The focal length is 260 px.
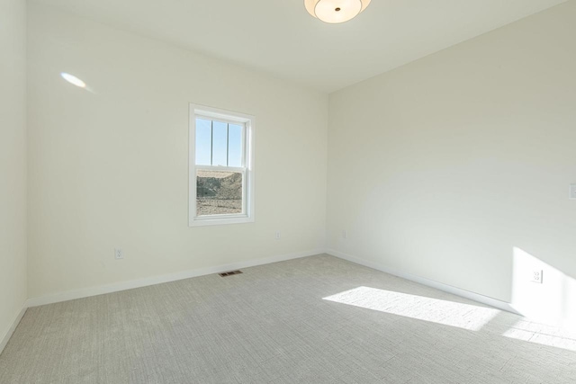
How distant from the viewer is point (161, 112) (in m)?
3.05

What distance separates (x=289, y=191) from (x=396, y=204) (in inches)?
62.5

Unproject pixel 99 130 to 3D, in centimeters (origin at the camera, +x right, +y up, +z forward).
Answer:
(-194, 63, 270)

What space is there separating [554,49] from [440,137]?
1117mm

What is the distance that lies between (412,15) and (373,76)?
1330 millimetres

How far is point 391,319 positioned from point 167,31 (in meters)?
3.61

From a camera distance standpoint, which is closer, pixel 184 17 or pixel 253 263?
pixel 184 17

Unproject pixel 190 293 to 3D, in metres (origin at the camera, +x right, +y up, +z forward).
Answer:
(-1.04, -1.08, 2.80)

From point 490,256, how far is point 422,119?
170 cm

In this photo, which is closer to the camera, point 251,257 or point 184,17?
point 184,17

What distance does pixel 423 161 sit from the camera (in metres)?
3.22

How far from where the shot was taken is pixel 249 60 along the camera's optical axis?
3.42m

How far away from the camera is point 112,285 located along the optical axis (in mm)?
2793

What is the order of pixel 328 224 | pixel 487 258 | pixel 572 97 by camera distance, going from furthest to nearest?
pixel 328 224
pixel 487 258
pixel 572 97

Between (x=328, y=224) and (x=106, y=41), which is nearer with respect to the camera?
(x=106, y=41)

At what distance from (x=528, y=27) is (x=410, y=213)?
6.94 feet

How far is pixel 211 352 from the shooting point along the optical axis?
1834mm

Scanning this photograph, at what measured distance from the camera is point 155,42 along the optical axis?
2.99 meters

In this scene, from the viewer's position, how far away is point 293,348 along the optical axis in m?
1.88

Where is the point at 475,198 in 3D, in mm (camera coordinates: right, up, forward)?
(1967, -66, 2758)

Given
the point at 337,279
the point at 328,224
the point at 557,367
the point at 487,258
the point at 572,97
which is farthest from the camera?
the point at 328,224

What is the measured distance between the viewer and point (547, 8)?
2299 mm

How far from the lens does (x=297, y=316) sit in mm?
2357
